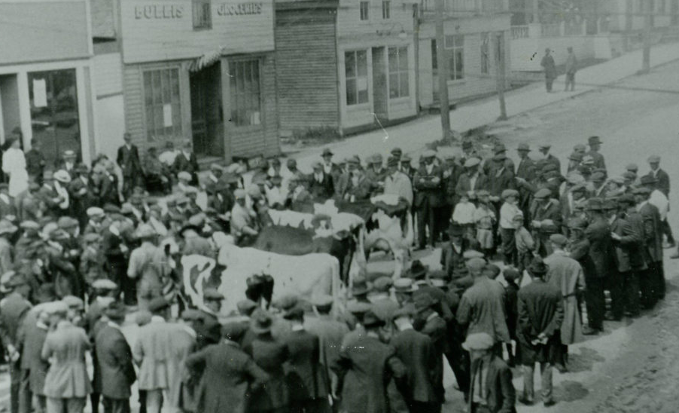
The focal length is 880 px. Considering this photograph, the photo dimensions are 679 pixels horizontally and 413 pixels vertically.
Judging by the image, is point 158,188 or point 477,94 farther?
point 477,94

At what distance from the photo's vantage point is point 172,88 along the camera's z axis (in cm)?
2270

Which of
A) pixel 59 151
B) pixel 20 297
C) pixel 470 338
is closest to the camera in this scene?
pixel 470 338

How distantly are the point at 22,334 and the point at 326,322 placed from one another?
3.56 metres

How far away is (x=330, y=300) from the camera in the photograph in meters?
10.4

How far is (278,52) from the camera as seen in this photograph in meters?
25.3

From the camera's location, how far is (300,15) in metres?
25.5

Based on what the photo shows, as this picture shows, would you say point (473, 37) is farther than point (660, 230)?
Yes

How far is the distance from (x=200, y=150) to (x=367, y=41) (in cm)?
594

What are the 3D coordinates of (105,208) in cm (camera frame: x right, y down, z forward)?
(-416, 3, 1549)

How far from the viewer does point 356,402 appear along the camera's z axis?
9.44 meters

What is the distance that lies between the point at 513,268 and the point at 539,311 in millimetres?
911

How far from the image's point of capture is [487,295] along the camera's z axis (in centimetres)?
1110

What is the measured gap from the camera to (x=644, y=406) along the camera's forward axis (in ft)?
37.8

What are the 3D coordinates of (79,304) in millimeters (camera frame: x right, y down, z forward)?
(-3060, 1156, 10220)

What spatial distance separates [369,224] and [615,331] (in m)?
4.62

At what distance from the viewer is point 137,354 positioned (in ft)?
32.7

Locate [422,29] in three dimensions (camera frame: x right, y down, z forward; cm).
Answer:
(250, -533, 2669)

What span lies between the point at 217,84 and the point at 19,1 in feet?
21.0

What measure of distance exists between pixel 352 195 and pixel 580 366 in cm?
575

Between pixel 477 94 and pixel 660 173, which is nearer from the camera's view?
pixel 660 173

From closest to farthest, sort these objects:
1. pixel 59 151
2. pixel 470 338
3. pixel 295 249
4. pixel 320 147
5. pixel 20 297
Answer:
pixel 470 338 < pixel 20 297 < pixel 295 249 < pixel 59 151 < pixel 320 147

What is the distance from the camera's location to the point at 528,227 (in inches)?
661
